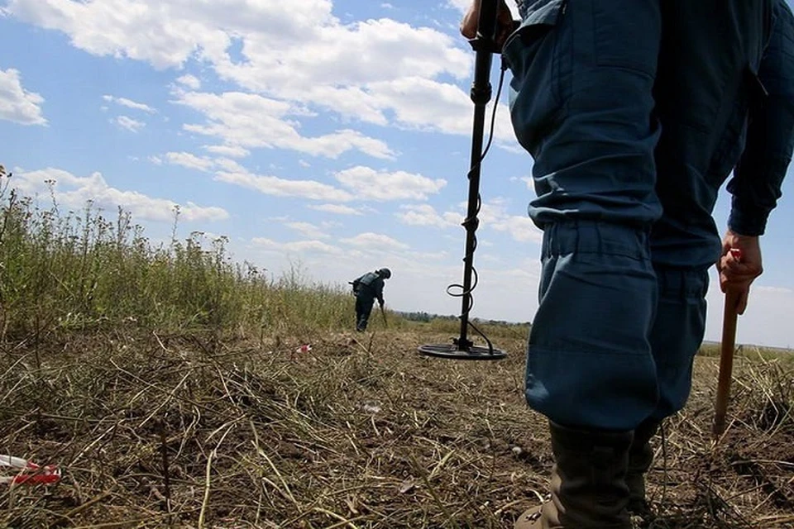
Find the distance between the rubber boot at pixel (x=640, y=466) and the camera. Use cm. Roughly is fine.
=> Roughly 158 cm.
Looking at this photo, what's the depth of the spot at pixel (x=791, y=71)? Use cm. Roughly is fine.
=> I'd say 162 cm.
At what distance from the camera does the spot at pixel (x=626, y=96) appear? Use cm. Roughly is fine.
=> Roughly 137 cm.
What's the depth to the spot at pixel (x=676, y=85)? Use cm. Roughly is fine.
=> Somewhere near 148 cm.
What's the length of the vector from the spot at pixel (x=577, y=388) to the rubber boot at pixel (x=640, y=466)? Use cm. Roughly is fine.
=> Estimated: 37 cm.
